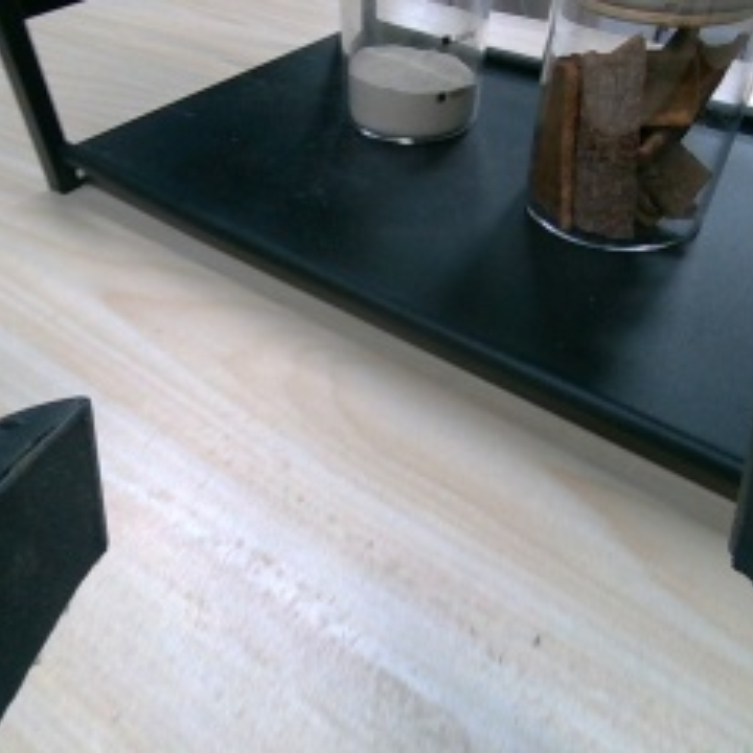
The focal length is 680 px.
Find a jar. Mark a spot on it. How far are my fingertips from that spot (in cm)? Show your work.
Where the fingertips would meet: pixel (404, 417), depth ≈ 11.2 cm
Jar: pixel (647, 70), depth ≈ 19.1 cm
Ahead = object depth − fingertip depth = 19.1 − 11.2 = 7.9 cm
Right of the fingertips ≈ 7.5 cm
Down from the fingertips ≈ -9.3 cm
Straight-line distance = √(ahead² + right² + down²) = √(7.9² + 7.5² + (-9.3)²) = 14.3 cm
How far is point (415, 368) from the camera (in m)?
0.21
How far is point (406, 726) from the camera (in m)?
0.13
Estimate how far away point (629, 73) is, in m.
0.19
